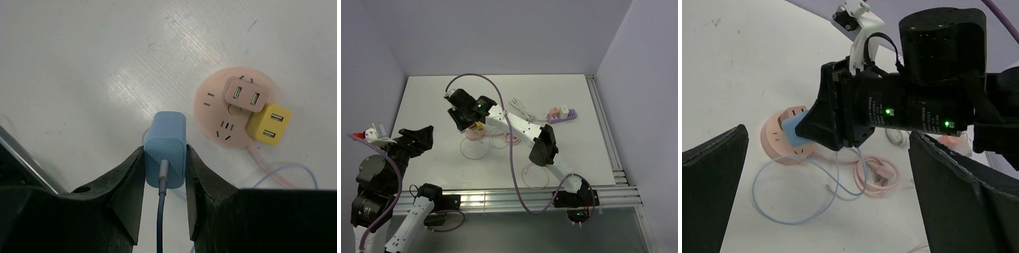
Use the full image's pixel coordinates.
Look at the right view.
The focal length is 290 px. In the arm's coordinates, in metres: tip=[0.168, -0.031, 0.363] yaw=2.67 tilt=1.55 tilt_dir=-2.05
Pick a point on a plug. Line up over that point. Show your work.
Plug: pixel (790, 125)
Where the gripper would land: (696, 247)
Gap right in the picture ≈ 0.054 m
Gap up in the picture ≈ 0.139 m
Picture right, in the arm's axes = (cos(yaw), sin(yaw)) = (cos(2.67), sin(2.67)) = (-0.891, 0.454)
Picture up, in the arm's axes = (-sin(yaw), cos(yaw)) = (-0.454, -0.891)
Move = gap right × picture right + gap up × picture up = 0.054 × (-0.891, 0.454) + 0.139 × (-0.454, -0.891) = (-0.111, -0.099) m
Target = tip + move = (0.168, -0.031) + (-0.111, -0.099) = (0.057, -0.130) m
Distance to move = √((-0.111)² + (-0.099)²) = 0.149 m
Lined up before moving (within 0.02 m)? 0.149 ≥ 0.02, so no
